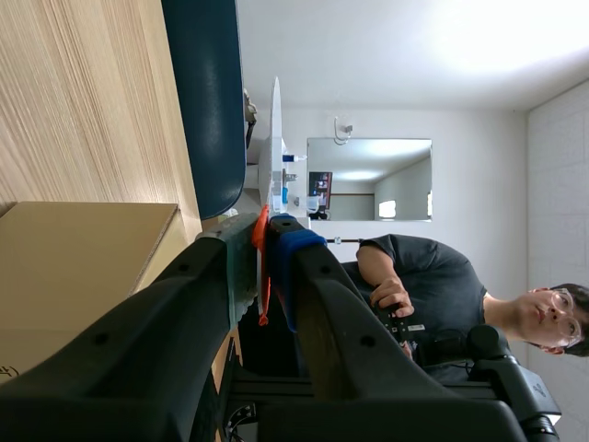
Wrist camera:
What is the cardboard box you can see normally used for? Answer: Storing or shipping things
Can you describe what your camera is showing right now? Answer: In a sideways view of a white-walled room, black gripper fingers are in front of a wooden surface with a cardboard box, and a person with glasses and a dark T-shirt is on the right.
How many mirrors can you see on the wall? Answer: One
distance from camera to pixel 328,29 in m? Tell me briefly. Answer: About 1.69 metres from the camera.
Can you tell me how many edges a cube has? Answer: Twelve
